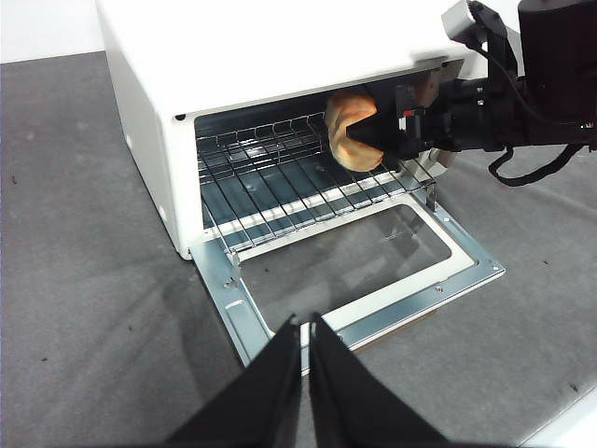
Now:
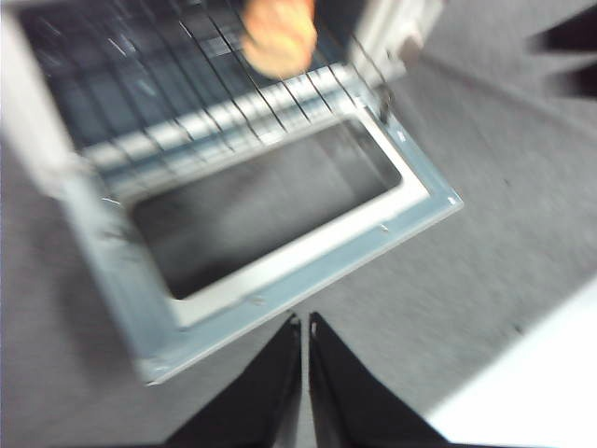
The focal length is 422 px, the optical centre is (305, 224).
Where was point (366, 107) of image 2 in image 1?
[415, 195]
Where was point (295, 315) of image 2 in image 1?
[367, 361]
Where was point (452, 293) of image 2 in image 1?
[507, 352]
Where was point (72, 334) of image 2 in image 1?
[190, 365]
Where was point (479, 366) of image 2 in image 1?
[539, 418]
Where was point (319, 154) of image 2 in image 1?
[379, 235]
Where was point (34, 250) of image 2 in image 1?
[163, 300]
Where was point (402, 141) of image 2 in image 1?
[447, 221]
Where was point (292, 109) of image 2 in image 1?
[358, 200]
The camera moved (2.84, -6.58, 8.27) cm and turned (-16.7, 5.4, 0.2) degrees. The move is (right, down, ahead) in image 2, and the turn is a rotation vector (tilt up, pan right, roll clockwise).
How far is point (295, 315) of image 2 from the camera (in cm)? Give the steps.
In image 1: (367, 361)
Lens distortion: small
Corrected for the turn = (367, 361) rotated by (16.7, -5.4, -0.2) degrees = (325, 233)
Parallax in y = 233 - 315 = -82 px
Pixels from centre = 233 - 224 = 9 px
Depth = (focal length × move down - pixels from centre × move ahead) / parallax = (422 × (-6.58) - 9 × 8.27) / (-82) = (-2776.76 - 74.43) / (-82) = -2851.19 / (-82) = 34.8 cm
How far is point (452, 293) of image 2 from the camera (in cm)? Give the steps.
In image 1: (507, 352)
Lens distortion: small
Corrected for the turn = (507, 352) rotated by (16.7, -5.4, -0.2) degrees = (453, 222)
Parallax in y = 222 - 293 = -71 px
Pixels from centre = 222 - 224 = -2 px
Depth = (focal length × move down - pixels from centre × move ahead) / parallax = (422 × (-6.58) - (-2) × 8.27) / (-71) = (-2776.76 - (-16.54)) / (-71) = -2760.22 / (-71) = 38.9 cm
